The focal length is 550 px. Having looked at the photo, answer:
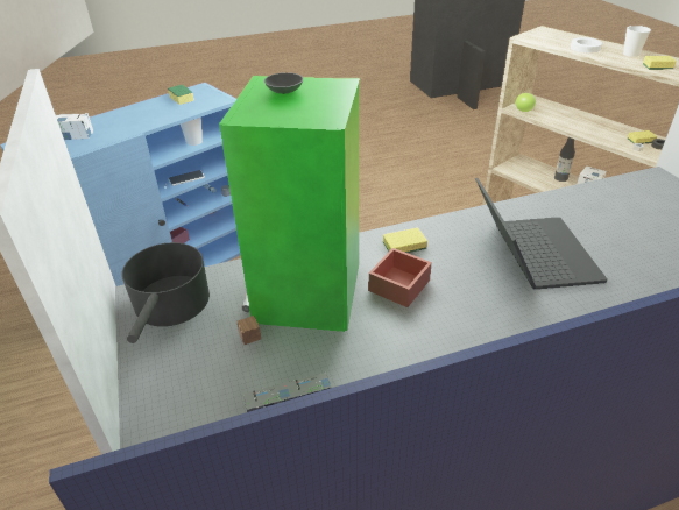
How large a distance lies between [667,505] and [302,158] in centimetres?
151.8

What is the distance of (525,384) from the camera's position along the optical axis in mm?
993

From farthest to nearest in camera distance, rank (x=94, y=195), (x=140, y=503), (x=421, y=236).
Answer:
1. (x=94, y=195)
2. (x=421, y=236)
3. (x=140, y=503)

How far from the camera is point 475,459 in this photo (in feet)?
3.605

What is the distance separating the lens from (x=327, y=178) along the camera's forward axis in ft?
3.588

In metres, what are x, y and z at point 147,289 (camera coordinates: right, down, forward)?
(-0.517, 0.092, 1.488)

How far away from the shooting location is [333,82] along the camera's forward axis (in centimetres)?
121.2

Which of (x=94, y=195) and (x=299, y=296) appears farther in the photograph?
(x=94, y=195)

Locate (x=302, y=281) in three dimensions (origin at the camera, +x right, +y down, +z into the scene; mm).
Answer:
(-86, 60, 1273)

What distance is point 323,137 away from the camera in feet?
3.410

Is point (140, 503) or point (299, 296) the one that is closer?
point (140, 503)

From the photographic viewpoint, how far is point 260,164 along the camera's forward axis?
109.5 cm

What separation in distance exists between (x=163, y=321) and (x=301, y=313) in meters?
0.345

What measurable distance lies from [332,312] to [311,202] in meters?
0.313

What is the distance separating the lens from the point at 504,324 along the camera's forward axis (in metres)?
1.368

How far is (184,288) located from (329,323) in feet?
1.178

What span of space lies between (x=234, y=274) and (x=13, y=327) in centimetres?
132.4

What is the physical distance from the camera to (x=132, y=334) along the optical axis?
116.3cm

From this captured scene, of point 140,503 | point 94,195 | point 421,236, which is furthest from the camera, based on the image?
point 94,195

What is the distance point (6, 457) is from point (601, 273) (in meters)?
1.930

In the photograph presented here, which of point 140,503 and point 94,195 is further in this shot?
point 94,195

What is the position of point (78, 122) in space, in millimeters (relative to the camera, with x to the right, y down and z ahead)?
(-926, -470, 1952)

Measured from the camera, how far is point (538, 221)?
5.522 feet
